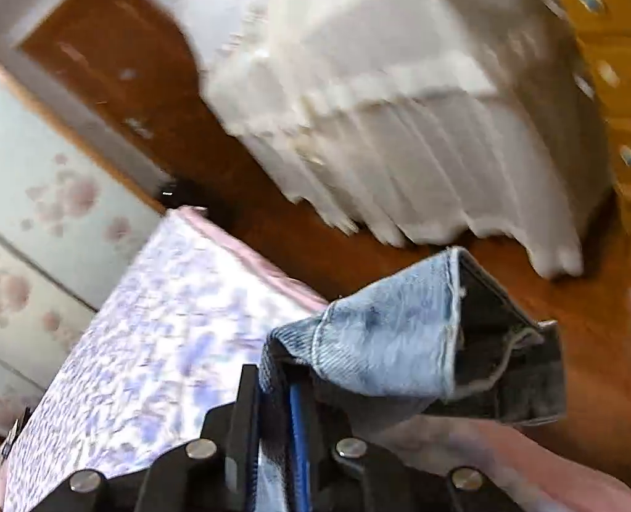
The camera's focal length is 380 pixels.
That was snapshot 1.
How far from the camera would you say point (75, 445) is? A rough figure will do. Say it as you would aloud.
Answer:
Seven hundred thirty-nine millimetres.
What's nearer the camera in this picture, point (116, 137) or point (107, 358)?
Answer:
Point (107, 358).
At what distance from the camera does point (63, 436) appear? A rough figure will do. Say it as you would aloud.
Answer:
Eight hundred thirty-seven millimetres.
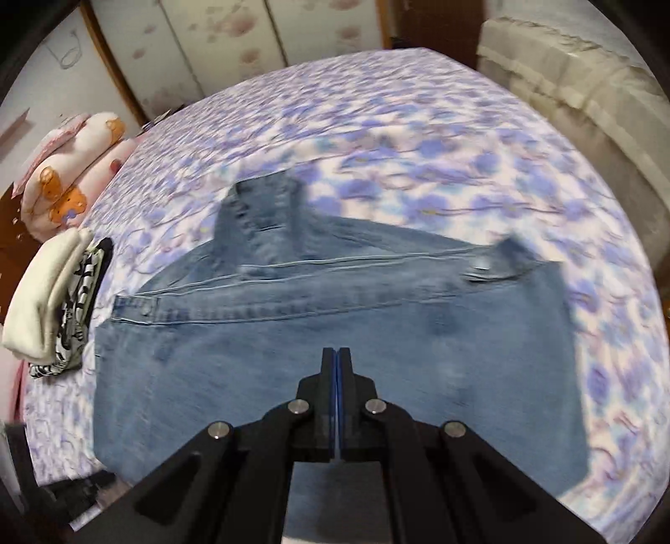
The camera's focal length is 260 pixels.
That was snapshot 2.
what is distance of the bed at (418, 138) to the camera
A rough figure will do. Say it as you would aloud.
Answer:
Three hundred thirty-seven millimetres.
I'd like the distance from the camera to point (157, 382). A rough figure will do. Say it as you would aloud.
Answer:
Two hundred twenty-eight millimetres.
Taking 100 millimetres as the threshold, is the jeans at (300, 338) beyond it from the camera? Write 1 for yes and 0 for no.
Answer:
1
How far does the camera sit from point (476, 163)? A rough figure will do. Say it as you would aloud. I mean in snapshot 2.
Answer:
Two hundred ninety millimetres.
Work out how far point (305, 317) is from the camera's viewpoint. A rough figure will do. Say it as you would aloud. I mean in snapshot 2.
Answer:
Two hundred thirty-five millimetres.
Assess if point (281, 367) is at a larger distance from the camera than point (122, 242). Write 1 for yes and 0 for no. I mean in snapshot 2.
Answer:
0
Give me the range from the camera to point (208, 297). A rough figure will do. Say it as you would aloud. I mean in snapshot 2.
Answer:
Two hundred seventy millimetres.
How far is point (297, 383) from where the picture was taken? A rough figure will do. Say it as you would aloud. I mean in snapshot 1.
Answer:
Ninety-eight millimetres.
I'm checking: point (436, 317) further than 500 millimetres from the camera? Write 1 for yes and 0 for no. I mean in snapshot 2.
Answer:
0
